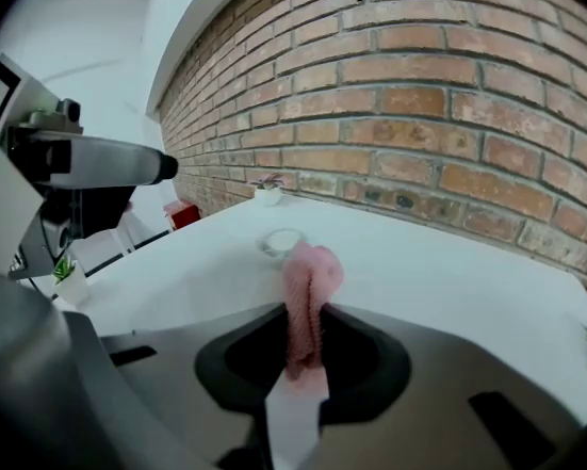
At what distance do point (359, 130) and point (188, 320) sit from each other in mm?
371

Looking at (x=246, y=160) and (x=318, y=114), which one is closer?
(x=318, y=114)

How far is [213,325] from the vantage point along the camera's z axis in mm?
136

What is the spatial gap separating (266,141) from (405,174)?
0.352m

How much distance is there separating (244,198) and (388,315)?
0.587 metres

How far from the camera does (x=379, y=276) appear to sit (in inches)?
6.57

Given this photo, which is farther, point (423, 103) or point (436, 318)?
point (423, 103)

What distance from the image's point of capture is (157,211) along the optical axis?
61.46 inches

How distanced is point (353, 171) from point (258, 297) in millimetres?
275

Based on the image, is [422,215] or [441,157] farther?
[422,215]

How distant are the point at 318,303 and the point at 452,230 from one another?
0.289 m

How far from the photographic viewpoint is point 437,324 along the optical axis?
0.340ft

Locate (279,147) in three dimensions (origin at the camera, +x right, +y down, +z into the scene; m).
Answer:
(-0.039, -0.225, 0.380)

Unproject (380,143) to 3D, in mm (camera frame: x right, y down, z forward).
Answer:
(151, -159, 229)

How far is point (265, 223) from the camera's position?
11.78 inches

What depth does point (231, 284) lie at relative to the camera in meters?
0.182

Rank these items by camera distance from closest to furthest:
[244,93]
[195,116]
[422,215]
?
[422,215], [244,93], [195,116]

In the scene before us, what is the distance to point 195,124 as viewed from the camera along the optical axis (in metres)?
0.634

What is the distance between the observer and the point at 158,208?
1.552 m

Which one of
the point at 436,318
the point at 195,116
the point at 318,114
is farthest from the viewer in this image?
the point at 195,116

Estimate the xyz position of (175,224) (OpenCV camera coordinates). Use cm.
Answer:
(-86.0, -6.5, 103.5)

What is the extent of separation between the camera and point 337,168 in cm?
30.7

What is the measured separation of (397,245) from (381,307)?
4.45 inches
